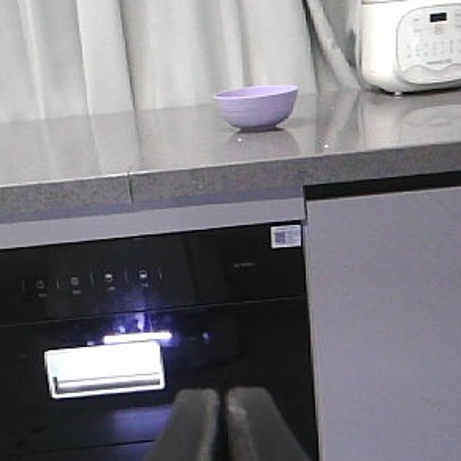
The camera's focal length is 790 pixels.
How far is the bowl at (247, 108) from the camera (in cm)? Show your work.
Physical size ≈ 11.3 cm
Edge pixels: (219, 108), (292, 108)
Size in the image = 292 - 219 = 73 px
Depth = focal length * physical size / size in the image = 790 * 11.3 / 73 = 122.3 cm
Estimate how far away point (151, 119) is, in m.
1.488
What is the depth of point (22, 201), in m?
1.043
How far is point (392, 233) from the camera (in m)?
1.073
